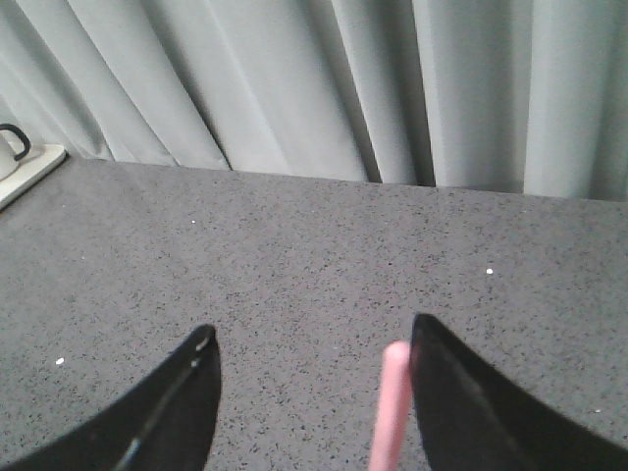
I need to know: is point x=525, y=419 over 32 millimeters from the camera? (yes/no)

yes

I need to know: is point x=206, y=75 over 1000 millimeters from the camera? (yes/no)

no

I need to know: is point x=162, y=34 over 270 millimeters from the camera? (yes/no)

yes

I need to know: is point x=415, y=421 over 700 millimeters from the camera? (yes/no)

no

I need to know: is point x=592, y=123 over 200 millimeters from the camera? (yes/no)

yes

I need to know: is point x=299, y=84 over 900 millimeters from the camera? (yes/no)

no

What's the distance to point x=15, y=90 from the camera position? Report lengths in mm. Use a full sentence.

From where the picture was taken, point x=15, y=90 is about 749 millimeters away.

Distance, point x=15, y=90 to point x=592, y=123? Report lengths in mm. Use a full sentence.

The segment joining point x=15, y=90 and point x=592, y=123 has a length of 779 millimeters.

